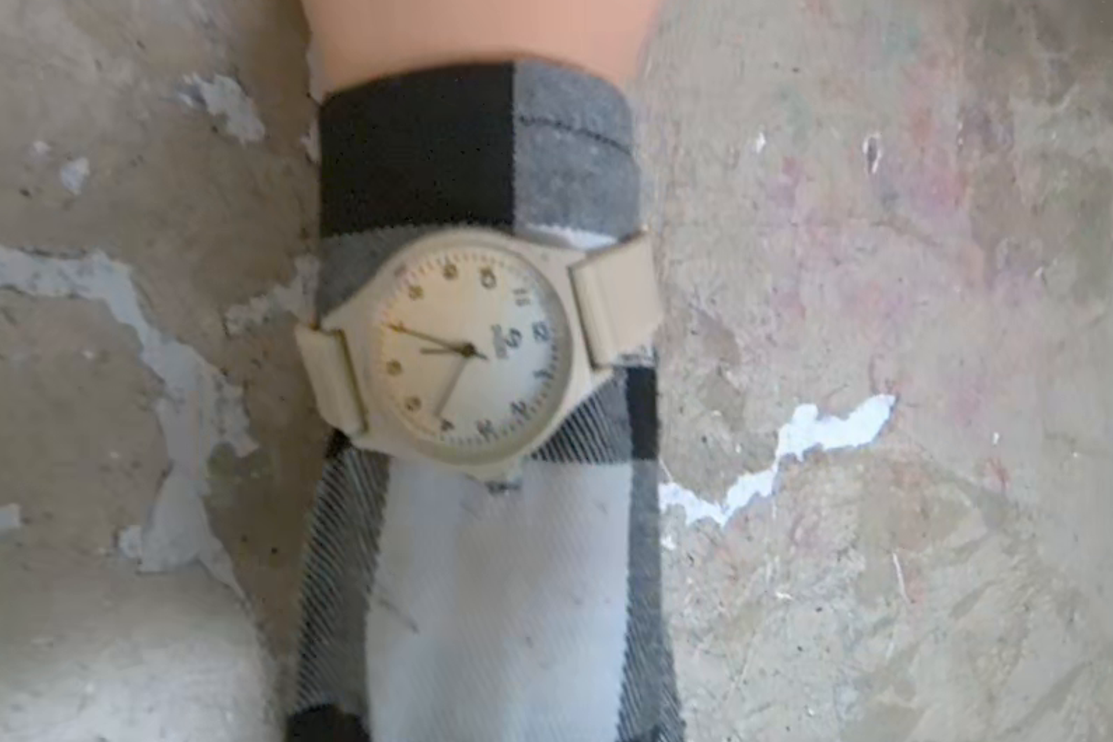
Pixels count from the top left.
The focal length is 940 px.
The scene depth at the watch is 13.2 centimetres.
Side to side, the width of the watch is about 4.2 centimetres.
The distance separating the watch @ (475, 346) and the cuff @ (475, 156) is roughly 2.7 centimetres.
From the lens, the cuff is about 13.8 centimetres away.
